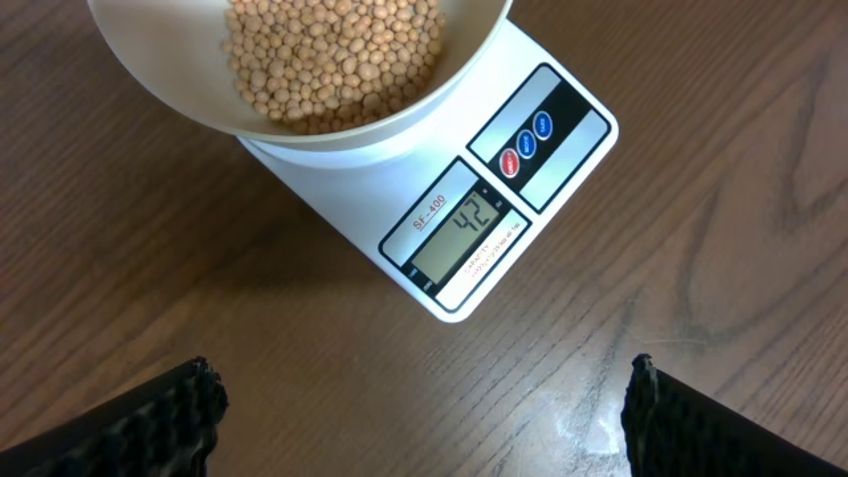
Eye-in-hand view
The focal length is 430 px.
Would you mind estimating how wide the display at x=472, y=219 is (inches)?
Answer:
roughly 0.8 in
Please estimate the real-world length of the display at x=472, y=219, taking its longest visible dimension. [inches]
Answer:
roughly 2.0 in
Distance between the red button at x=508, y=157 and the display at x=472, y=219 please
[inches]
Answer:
roughly 1.6 in
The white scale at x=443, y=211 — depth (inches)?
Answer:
roughly 9.3 in
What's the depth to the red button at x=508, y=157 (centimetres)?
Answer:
roughly 24.2 cm
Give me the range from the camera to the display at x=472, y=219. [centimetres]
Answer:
roughly 23.8 cm
